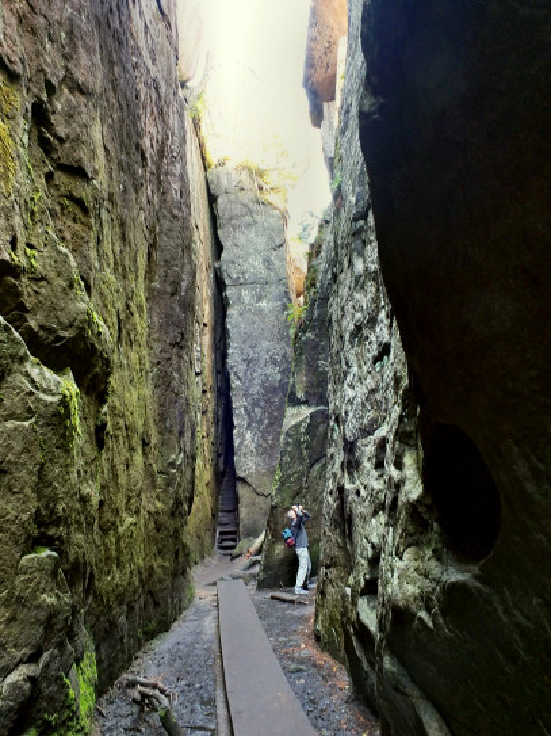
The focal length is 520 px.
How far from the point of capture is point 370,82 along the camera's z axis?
191 centimetres

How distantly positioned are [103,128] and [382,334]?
148 inches

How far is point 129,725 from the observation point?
4256mm

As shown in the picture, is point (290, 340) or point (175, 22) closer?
point (175, 22)

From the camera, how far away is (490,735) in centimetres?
204

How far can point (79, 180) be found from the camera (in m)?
4.56

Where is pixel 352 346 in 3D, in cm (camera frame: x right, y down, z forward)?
(88, -25, 599)

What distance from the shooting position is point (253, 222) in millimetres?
19871

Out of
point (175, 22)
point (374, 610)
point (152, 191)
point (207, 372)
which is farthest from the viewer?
point (207, 372)

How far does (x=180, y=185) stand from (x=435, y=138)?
361 inches

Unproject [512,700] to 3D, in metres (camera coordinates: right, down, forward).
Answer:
(0.86, 1.21, 1.90)

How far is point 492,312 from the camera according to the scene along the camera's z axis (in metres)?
1.71

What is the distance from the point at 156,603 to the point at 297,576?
3.30 m

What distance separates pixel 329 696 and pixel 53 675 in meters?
2.62

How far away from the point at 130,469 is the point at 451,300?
5.00 meters

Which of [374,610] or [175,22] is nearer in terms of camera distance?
[374,610]

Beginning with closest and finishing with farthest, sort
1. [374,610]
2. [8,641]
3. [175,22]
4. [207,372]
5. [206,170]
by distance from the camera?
[8,641]
[374,610]
[175,22]
[207,372]
[206,170]

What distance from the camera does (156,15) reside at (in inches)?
370

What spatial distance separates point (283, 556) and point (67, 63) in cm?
850

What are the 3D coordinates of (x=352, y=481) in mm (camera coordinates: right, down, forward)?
(823, 1217, 5567)

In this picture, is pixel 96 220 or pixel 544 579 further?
pixel 96 220

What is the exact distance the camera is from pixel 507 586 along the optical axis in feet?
6.08

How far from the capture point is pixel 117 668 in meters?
5.23
